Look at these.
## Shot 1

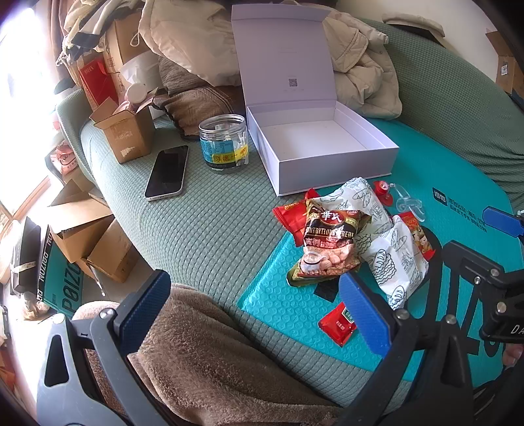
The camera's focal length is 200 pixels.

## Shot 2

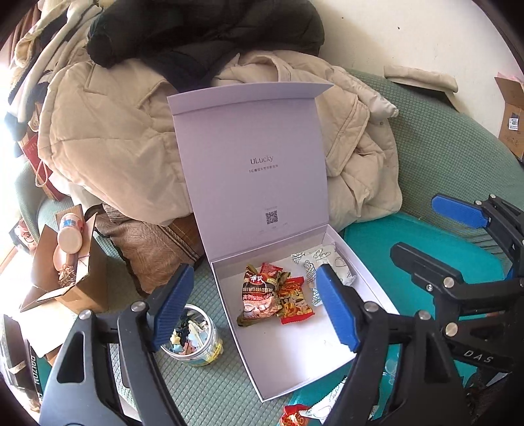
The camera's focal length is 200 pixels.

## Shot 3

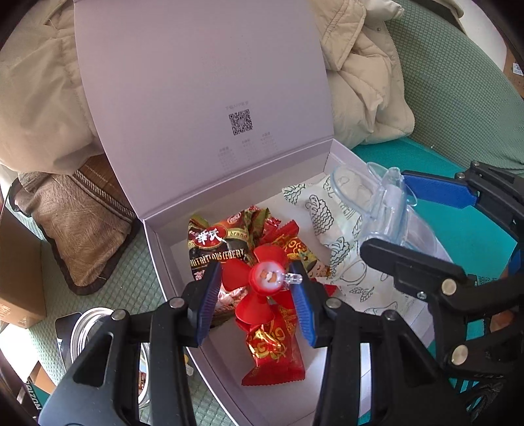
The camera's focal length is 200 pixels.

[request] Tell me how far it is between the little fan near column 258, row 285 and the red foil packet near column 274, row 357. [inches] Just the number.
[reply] 2.8
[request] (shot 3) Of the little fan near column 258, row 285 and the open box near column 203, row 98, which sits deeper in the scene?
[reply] open box
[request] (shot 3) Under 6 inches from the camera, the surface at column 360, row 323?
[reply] Yes.
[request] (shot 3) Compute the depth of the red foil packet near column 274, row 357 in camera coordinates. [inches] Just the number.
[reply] 4.6
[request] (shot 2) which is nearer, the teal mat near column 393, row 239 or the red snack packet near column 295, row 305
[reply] red snack packet
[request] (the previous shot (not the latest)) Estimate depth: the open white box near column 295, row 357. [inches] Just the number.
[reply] 9.0
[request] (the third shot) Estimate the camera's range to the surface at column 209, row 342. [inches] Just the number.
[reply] 5.5
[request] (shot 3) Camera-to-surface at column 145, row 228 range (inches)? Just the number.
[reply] 5.9
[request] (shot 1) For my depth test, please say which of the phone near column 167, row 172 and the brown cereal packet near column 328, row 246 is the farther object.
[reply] phone
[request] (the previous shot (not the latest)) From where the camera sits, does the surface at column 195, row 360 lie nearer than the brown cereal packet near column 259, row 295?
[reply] Yes.
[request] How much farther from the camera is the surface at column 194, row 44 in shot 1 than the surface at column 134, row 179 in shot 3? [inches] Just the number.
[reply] 5.6
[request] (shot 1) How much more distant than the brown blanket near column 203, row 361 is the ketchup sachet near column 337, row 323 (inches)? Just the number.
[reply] 1.4
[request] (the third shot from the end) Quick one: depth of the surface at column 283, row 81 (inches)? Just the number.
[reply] 14.6
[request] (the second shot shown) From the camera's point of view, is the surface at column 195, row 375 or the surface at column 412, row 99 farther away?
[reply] surface at column 412, row 99
